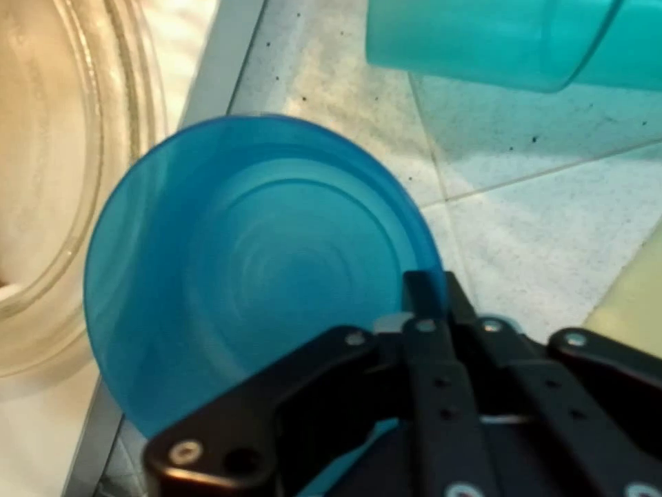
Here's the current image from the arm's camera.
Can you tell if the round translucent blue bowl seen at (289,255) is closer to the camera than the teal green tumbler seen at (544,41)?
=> No.
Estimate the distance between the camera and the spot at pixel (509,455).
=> 8.6 centimeters.
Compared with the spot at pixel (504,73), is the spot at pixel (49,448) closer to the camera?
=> No.
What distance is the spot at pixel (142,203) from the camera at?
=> 16.8 centimeters.
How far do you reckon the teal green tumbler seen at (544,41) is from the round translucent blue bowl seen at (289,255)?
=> 10.4 centimeters.
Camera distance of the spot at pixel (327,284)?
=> 18.3 centimeters.
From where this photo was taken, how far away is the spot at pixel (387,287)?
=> 17.9 centimeters.
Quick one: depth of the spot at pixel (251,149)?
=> 16.4 centimeters.
